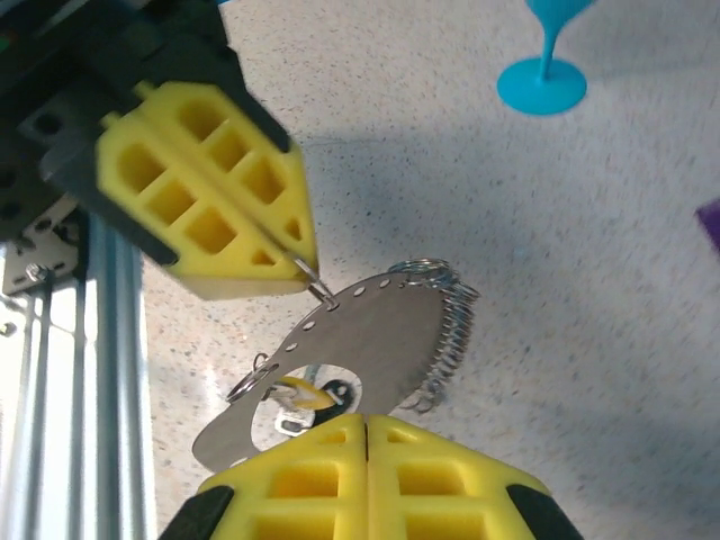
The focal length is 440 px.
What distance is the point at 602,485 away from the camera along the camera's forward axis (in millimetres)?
239

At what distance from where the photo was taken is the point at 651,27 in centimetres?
40.0

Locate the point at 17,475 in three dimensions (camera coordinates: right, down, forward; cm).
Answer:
(-23.3, 13.6, 29.5)

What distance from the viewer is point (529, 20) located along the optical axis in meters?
0.432

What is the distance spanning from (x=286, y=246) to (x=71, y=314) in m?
0.317

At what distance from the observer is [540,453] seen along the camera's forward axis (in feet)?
0.824

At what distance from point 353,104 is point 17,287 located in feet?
1.087

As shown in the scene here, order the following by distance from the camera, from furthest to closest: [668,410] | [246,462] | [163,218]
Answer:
[668,410]
[163,218]
[246,462]

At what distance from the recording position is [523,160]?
35.2 centimetres

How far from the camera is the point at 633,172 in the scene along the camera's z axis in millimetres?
330

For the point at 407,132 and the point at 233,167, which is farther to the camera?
the point at 407,132

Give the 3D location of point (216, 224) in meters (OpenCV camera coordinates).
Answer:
(-0.039, -0.013, 0.117)

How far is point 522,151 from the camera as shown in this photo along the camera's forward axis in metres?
0.356

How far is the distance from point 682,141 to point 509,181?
13.6 centimetres

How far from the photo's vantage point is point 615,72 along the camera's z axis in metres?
0.381

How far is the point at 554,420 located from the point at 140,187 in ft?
0.819

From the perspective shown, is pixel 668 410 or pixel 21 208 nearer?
pixel 21 208
